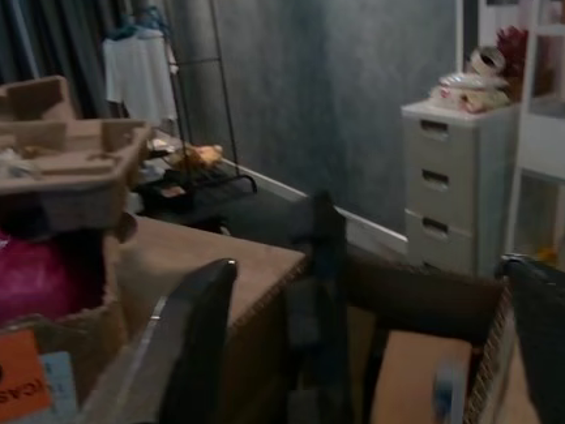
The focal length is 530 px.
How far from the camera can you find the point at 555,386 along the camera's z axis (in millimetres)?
83

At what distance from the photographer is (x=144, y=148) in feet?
2.02

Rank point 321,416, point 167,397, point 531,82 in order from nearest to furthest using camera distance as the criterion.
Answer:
point 167,397 → point 321,416 → point 531,82

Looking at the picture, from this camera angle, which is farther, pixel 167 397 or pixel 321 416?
pixel 321 416

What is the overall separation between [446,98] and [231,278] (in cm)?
136.3

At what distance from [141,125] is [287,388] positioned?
47.4 centimetres

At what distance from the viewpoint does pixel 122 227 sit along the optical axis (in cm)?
50.5

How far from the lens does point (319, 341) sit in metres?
0.28

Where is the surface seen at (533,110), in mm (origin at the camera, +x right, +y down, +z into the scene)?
(623, -254, 1254)

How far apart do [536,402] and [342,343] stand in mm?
200

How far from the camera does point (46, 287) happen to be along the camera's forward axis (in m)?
0.42

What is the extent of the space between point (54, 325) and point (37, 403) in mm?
51

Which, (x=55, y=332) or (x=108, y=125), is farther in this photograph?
(x=108, y=125)

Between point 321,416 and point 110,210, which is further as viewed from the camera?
point 110,210

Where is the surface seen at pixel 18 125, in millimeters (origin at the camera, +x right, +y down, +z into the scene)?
(-338, -112, 705)

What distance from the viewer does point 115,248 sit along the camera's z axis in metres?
0.47

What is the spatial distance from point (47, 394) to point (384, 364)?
21.5 cm

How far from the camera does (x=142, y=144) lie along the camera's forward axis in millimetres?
604

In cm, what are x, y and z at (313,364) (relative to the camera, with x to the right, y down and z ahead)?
(1.7, 8.1, 28.2)

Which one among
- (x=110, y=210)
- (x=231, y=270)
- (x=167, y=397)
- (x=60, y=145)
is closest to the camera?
(x=167, y=397)

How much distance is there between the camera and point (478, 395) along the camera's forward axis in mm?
247

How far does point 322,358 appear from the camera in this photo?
28.1cm

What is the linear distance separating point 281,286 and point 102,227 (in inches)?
9.37
